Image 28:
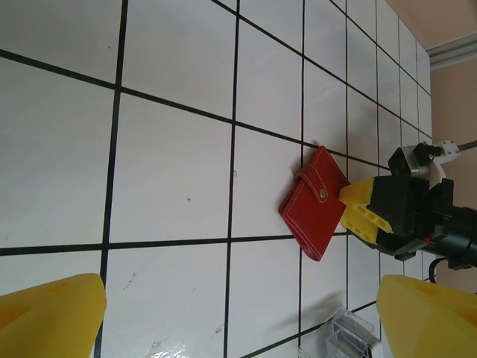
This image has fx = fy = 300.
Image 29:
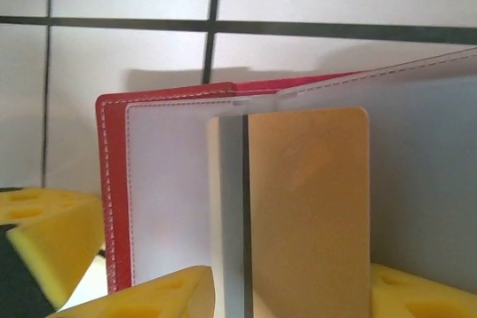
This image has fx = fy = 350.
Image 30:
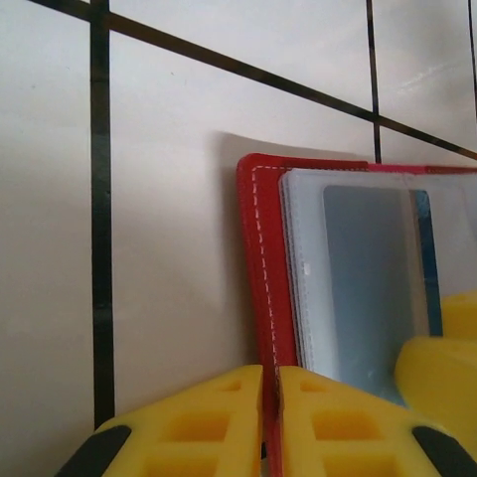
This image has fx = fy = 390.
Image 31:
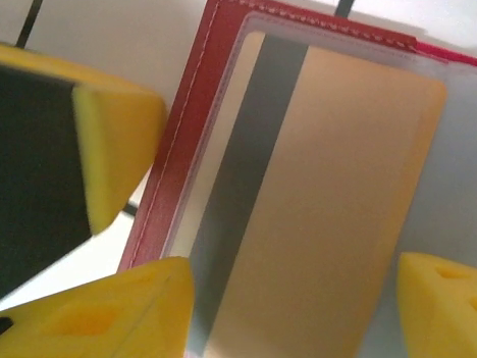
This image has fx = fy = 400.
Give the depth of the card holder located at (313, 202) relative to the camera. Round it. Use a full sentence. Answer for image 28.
The camera is separated from the card holder located at (313, 202) by 31 centimeters.
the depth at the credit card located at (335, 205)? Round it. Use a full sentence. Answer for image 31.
The depth of the credit card located at (335, 205) is 10 centimeters.
